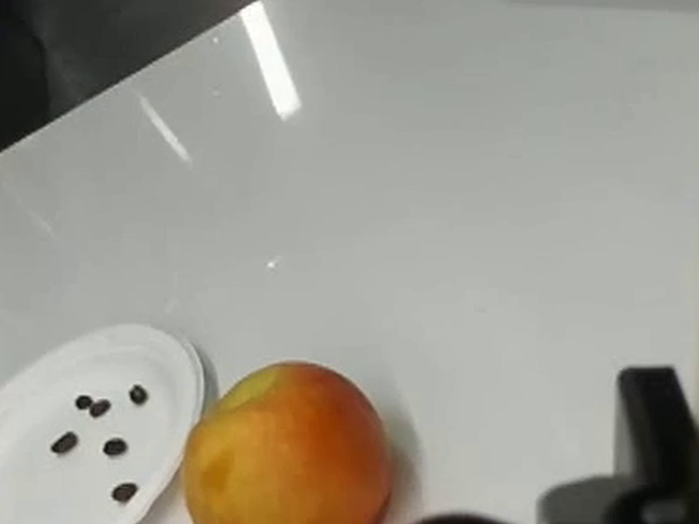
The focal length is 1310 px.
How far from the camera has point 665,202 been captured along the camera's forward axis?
0.528 metres

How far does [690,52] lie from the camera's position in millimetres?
591

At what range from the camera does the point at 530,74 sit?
0.647 m

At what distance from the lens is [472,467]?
481 millimetres

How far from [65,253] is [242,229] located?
0.437ft

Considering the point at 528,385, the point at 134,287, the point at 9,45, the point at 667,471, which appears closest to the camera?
the point at 667,471

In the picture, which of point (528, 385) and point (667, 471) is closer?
point (667, 471)

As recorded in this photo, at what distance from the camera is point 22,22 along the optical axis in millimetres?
1099

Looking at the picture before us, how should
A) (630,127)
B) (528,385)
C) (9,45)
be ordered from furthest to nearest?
(9,45) → (630,127) → (528,385)

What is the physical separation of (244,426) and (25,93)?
1.950ft

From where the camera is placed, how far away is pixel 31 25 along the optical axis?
1.084 m

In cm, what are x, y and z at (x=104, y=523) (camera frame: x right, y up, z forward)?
(-10.3, -11.2, 56.9)

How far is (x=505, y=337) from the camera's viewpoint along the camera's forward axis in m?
0.522

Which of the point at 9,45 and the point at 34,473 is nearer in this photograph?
the point at 34,473

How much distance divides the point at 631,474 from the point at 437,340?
1.307ft

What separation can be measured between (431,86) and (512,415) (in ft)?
0.815

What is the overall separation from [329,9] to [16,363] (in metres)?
0.282

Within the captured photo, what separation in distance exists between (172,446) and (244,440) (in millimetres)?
121

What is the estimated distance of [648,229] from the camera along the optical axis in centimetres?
52.3

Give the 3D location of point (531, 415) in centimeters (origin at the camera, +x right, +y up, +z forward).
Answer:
(6.8, -5.8, 48.3)

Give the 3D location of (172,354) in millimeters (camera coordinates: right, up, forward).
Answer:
(-81, -44, 619)

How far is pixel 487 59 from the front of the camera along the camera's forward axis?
2.219 feet

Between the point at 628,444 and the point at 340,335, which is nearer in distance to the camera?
the point at 628,444
